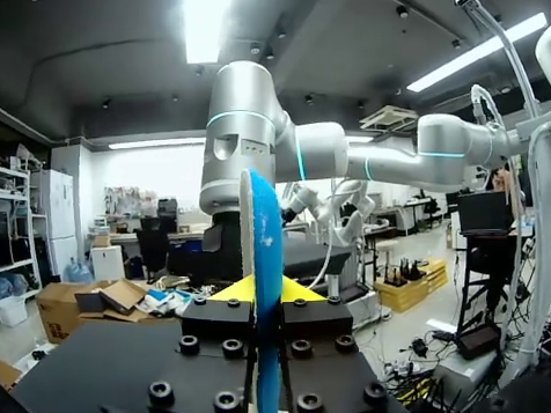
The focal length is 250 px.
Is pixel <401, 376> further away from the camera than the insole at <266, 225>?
yes
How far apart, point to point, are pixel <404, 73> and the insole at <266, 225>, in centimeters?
512.1 centimeters
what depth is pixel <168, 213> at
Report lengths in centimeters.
I'd say 419.7 centimeters.
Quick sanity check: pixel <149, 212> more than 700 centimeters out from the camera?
no
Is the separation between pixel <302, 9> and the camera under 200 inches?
yes
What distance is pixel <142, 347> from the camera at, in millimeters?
Looks like 466 millimeters.
